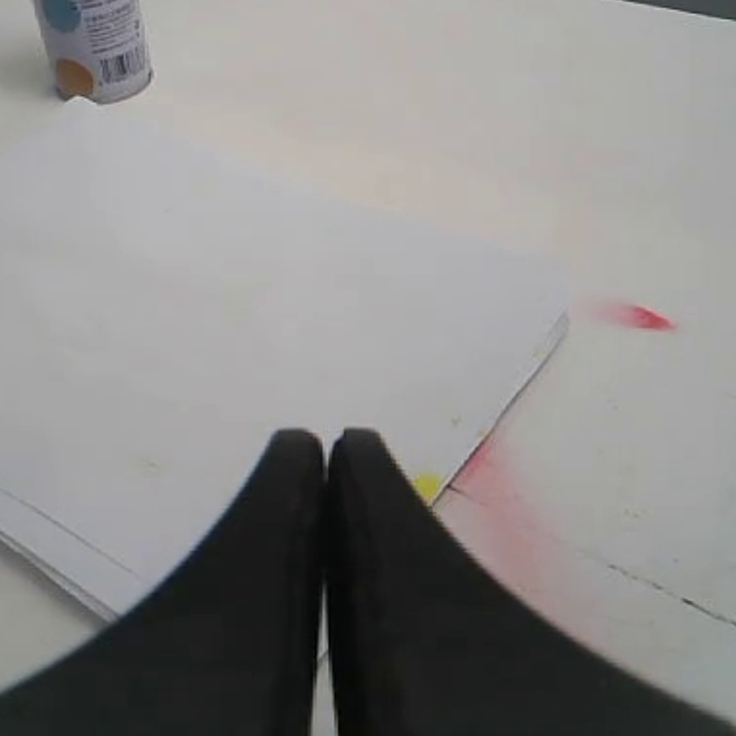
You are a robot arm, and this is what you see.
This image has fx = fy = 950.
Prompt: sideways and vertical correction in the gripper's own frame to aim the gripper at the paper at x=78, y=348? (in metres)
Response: Left: 0.097 metres; down: 0.093 metres.

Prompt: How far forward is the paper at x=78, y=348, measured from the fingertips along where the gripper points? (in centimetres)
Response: 26.8 centimetres.

